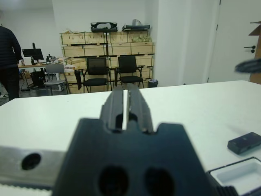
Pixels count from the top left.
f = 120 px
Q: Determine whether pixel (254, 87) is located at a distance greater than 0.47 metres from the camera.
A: yes
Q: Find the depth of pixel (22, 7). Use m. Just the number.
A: 3.27
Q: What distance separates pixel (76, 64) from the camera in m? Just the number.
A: 3.10
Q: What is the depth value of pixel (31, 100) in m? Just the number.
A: 0.59
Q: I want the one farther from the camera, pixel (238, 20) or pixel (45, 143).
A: pixel (238, 20)
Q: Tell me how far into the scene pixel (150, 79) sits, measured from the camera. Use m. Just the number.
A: 3.17
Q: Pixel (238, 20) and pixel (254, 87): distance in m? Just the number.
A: 2.23
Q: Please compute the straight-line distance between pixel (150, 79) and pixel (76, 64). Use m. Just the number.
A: 1.98
